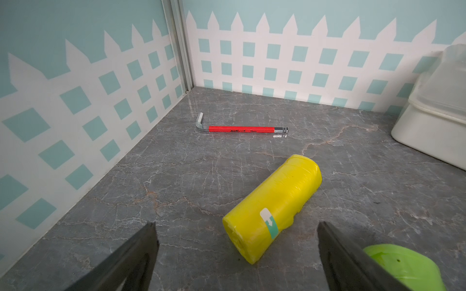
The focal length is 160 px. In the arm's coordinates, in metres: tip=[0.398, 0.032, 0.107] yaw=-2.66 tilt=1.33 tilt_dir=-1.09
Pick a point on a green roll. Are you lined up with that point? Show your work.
Green roll: pixel (403, 267)
Spot straight below the gripper: (236, 278)
Error right in the image ≈ 0.134 m
Error up in the image ≈ -0.002 m
Image right, in the arm's axes = (cos(yaw), sin(yaw)) = (cos(-2.66), sin(-2.66)) = (-0.886, -0.463)
Image up, in the arm's axes = (-sin(yaw), cos(yaw)) = (0.463, -0.886)
Move = error right × image right + error up × image up = 0.134 × (-0.886, -0.463) + (-0.002) × (0.463, -0.886) = (-0.120, -0.060) m
Goal = tip + move = (0.398, 0.032) + (-0.120, -0.060) = (0.278, -0.028) m
Distance to move = √((-0.120)² + (-0.060)²) = 0.134 m
Lined up (within 0.02 m)? 0.134 ≥ 0.02, so no
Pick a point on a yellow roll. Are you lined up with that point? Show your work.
Yellow roll: pixel (272, 206)
Spot straight below the gripper: (236, 278)
Error right in the image ≈ 0.038 m
Error up in the image ≈ 0.048 m
Image right, in the arm's axes = (cos(yaw), sin(yaw)) = (cos(-2.66), sin(-2.66)) = (-0.886, -0.463)
Image up, in the arm's axes = (-sin(yaw), cos(yaw)) = (0.463, -0.886)
Move = error right × image right + error up × image up = 0.038 × (-0.886, -0.463) + 0.048 × (0.463, -0.886) = (-0.011, -0.060) m
Goal = tip + move = (0.398, 0.032) + (-0.011, -0.060) = (0.387, -0.028) m
Distance to move = √((-0.011)² + (-0.060)²) = 0.061 m
Lined up (within 0.02 m)? 0.061 ≥ 0.02, so no
